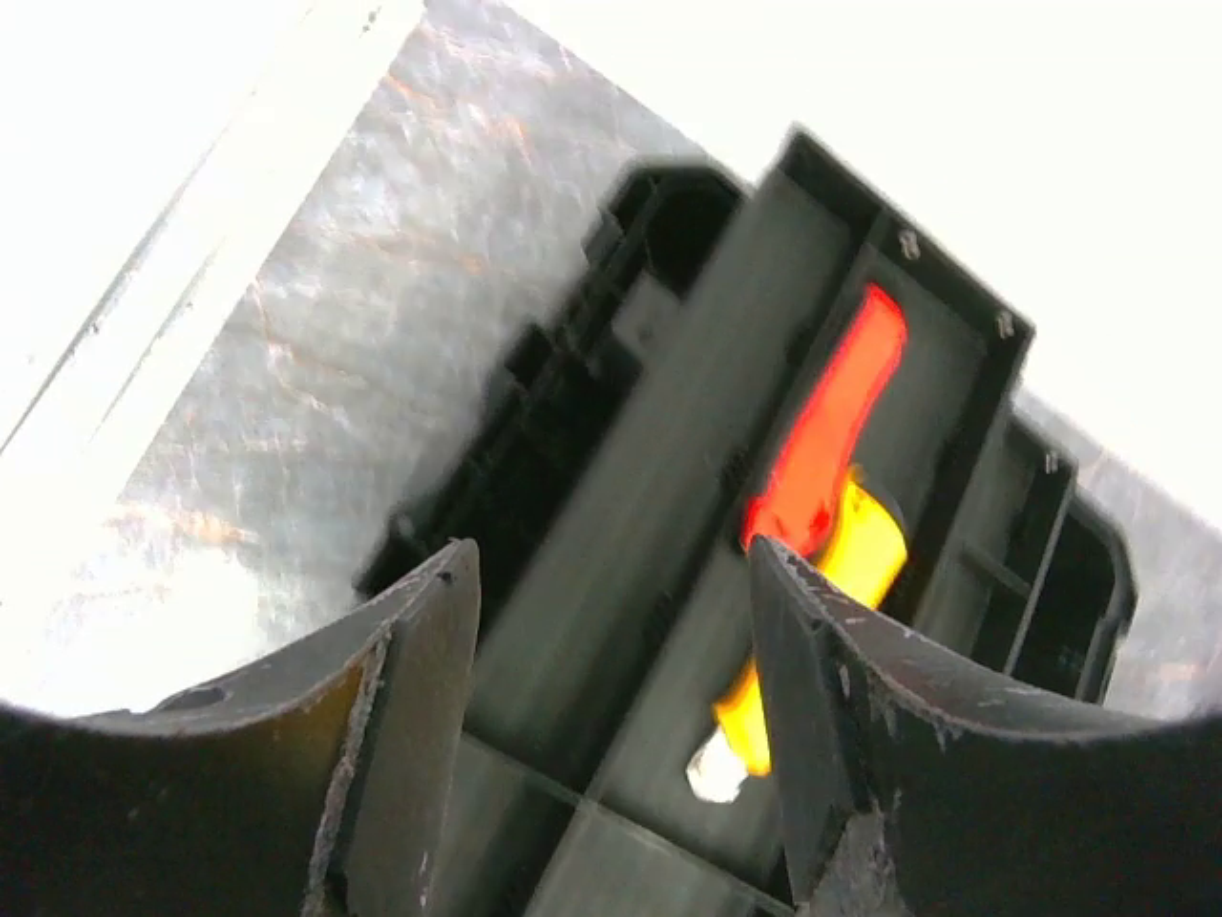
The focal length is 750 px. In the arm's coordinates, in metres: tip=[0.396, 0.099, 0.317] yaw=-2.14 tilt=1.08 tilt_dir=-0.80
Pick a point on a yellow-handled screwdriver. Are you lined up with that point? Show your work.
Yellow-handled screwdriver: pixel (863, 558)
Where the gripper would land, going straight down: (402, 574)
Gap right in the picture ~ 0.157 m
Gap up in the picture ~ 0.005 m
Picture right, in the arm's axes = (cos(yaw), sin(yaw)) = (cos(-2.14), sin(-2.14)) = (-0.539, -0.842)
Picture up, in the arm's axes = (-sin(yaw), cos(yaw)) = (0.842, -0.539)
Move = gap right * picture right + gap up * picture up = 0.157 * (-0.539, -0.842) + 0.005 * (0.842, -0.539) = (-0.080, -0.135) m
Goal = tip + move = (0.396, 0.099) + (-0.080, -0.135) = (0.316, -0.036) m
Distance to move = sqrt((-0.080)**2 + (-0.135)**2) = 0.157 m
Lined up (within 0.02 m)? 0.157 >= 0.02, so no
